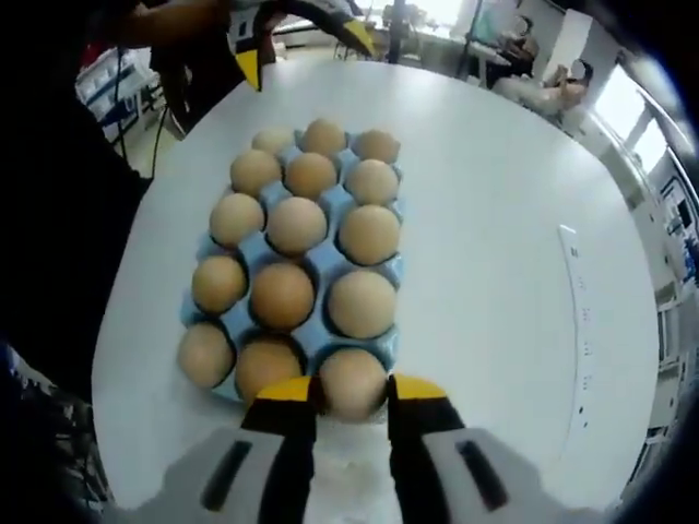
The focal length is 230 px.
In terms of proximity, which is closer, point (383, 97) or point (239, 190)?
point (239, 190)

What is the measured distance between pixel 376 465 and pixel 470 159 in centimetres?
31.7

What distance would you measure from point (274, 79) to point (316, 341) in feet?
1.69

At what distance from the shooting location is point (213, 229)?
13.4 centimetres

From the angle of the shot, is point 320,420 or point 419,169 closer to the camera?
point 320,420

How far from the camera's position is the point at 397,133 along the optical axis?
0.25m

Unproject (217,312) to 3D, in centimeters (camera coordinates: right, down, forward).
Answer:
(-8.2, 2.7, 12.2)

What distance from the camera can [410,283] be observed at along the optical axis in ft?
0.56

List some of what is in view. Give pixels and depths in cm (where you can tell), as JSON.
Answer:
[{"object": "blue egg tray", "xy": [320, 334], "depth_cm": 12.3}, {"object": "thin strip", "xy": [579, 328]}, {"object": "white table", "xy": [492, 251], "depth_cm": 18.5}]

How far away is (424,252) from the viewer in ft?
0.59

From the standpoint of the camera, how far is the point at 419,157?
0.23m

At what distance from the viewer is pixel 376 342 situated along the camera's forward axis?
0.410 feet

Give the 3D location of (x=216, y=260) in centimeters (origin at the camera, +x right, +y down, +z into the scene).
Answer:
(-8.3, -0.5, 12.3)

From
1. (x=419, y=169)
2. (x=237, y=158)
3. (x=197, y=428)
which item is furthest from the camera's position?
(x=419, y=169)

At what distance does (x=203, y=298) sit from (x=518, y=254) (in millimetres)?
266

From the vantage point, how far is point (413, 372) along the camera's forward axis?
0.14 metres

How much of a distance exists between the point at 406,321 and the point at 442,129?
27.2 cm

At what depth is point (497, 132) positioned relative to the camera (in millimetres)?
283
